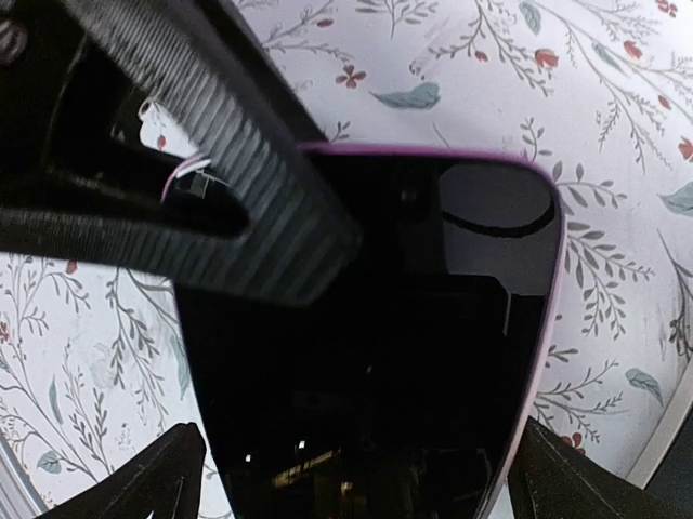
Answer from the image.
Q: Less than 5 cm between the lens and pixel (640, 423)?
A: No.
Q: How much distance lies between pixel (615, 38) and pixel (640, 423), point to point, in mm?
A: 173
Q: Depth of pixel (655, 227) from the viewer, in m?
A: 0.111
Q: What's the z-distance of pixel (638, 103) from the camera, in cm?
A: 11.9
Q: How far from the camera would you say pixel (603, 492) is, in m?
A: 0.051
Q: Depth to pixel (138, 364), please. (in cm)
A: 14.4
